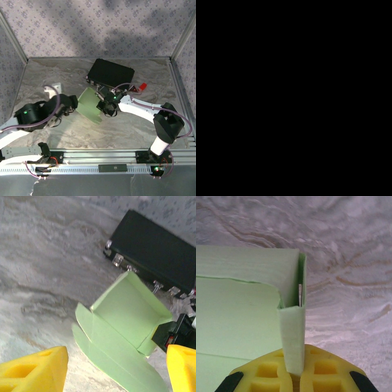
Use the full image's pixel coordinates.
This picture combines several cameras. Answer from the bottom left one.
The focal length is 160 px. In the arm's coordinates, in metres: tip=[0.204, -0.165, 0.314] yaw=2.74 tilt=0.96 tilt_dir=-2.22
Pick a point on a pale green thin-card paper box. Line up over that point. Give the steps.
Pale green thin-card paper box: pixel (124, 311)
Where the gripper would land: (71, 370)
Offset right in the picture ≈ 0.089 m
Offset up in the picture ≈ 0.113 m
Picture right, in the arm's axes = (cos(yaw), sin(yaw)) = (cos(2.74), sin(2.74)) = (-0.920, 0.391)
Picture up, in the arm's axes = (-sin(yaw), cos(yaw)) = (-0.391, -0.920)
Move = offset right × picture right + offset up × picture up = 0.089 × (-0.920, 0.391) + 0.113 × (-0.391, -0.920) = (-0.126, -0.069) m
Goal = tip + move = (0.204, -0.165) + (-0.126, -0.069) = (0.078, -0.234) m
Length of the move = √((-0.126)² + (-0.069)²) = 0.144 m
Already lined up (within 0.02 m)? 0.144 ≥ 0.02, so no
